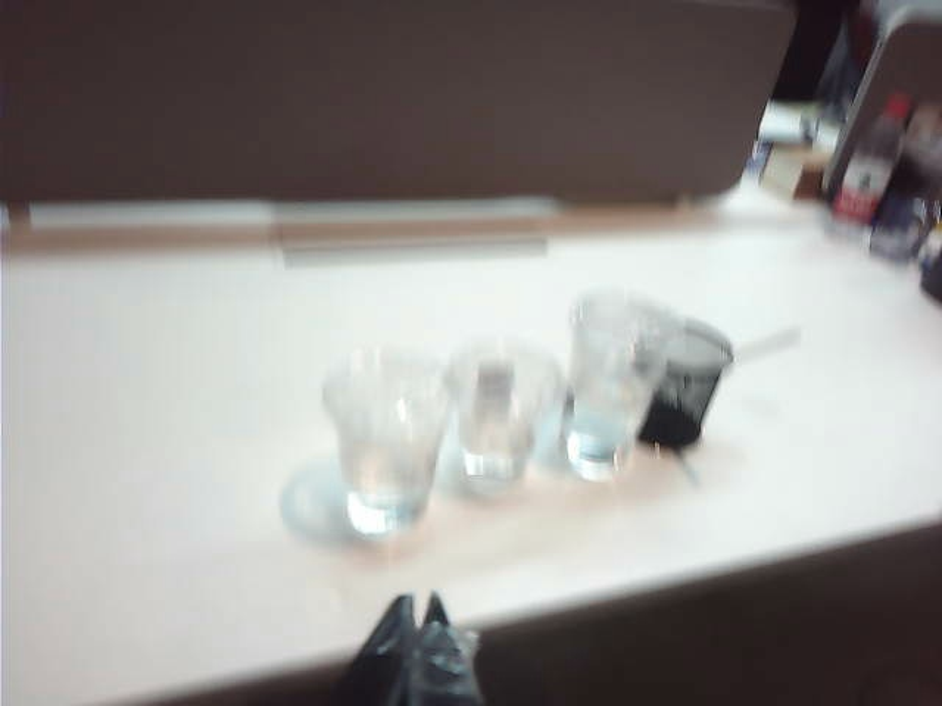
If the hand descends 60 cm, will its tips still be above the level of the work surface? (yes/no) no
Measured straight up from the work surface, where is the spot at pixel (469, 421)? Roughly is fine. Its height is 7 cm.
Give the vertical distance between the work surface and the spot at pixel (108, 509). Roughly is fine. It's 0 cm up.
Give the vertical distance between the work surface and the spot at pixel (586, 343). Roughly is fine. It's 13 cm up.
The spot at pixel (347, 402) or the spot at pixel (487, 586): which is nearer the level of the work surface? It's the spot at pixel (487, 586).
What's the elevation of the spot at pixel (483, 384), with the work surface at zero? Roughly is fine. Its height is 10 cm.
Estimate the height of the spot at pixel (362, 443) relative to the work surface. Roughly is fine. It's 10 cm up.
